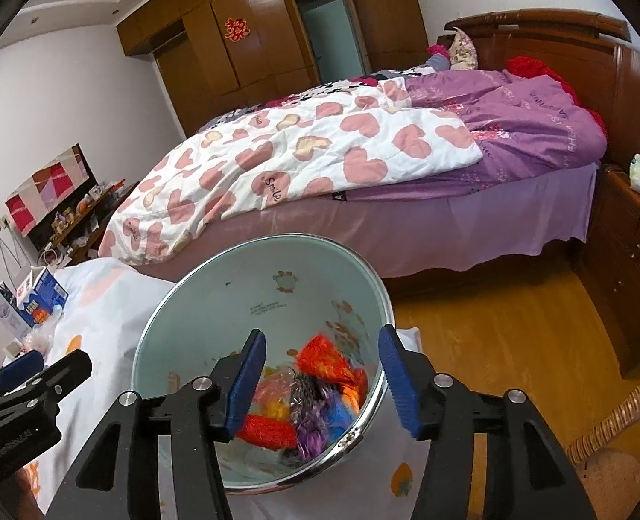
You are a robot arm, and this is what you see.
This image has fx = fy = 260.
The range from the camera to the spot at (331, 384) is 0.263 m.
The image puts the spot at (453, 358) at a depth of 0.670 m.
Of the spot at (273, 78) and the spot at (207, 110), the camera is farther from the spot at (207, 110).
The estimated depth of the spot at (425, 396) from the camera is 0.068 m.
